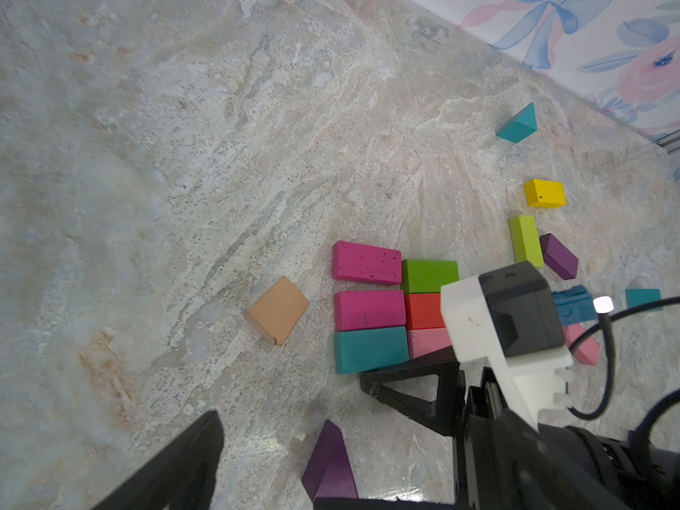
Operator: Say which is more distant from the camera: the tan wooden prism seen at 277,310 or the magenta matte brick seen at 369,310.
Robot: The magenta matte brick.
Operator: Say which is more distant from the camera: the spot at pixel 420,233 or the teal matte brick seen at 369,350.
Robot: The spot at pixel 420,233.
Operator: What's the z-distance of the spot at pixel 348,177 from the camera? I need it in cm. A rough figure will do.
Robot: About 27 cm.
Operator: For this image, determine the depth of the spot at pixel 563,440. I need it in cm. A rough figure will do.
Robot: About 14 cm.
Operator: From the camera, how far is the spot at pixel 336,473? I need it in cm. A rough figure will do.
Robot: About 18 cm.
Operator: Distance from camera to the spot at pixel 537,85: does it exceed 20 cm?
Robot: Yes.
